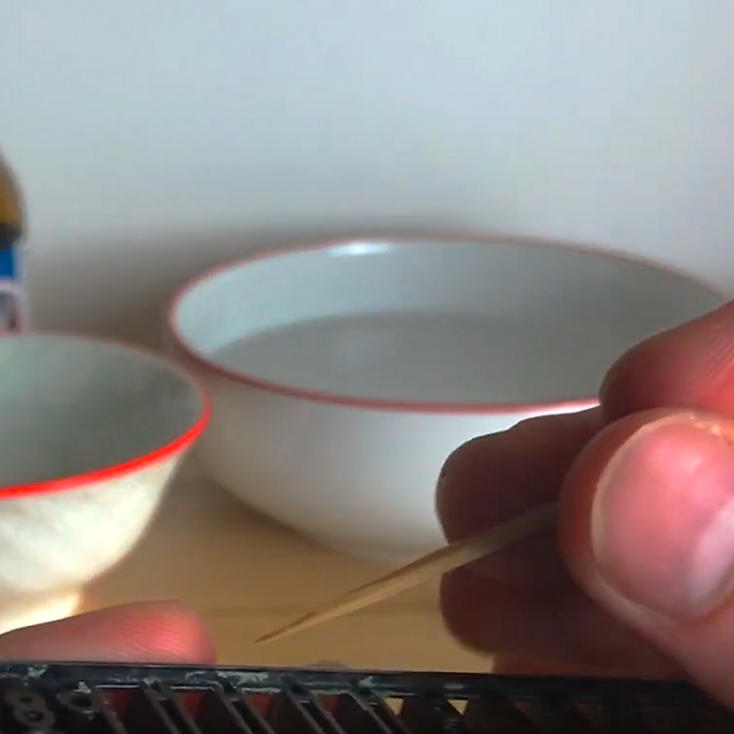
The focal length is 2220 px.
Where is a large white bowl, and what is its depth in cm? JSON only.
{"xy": [400, 367], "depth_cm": 63.0}
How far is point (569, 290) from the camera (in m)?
0.640
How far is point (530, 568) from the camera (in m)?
0.493
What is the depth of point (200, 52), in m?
0.648
